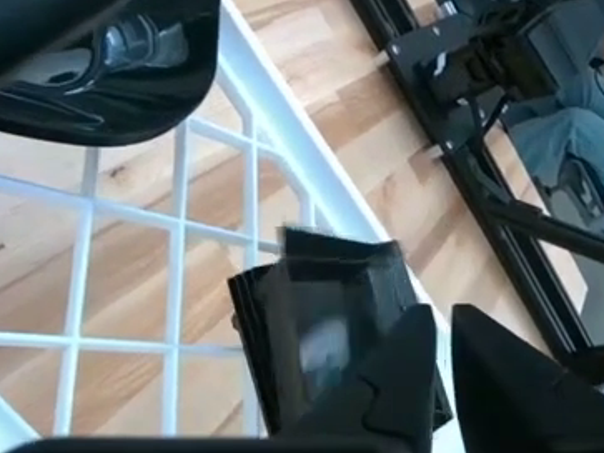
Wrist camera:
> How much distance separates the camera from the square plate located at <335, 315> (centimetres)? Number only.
15.3
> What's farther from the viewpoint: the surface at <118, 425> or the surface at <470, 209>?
surface at <470, 209>
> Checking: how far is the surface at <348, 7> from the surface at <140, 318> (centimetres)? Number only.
38.0
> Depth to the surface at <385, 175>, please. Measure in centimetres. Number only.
48.8
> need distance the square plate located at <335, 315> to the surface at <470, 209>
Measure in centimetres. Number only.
45.0
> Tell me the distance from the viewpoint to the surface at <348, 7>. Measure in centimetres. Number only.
53.9
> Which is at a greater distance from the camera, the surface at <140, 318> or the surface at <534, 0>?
surface at <534, 0>
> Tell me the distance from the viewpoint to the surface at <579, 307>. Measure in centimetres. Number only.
66.4
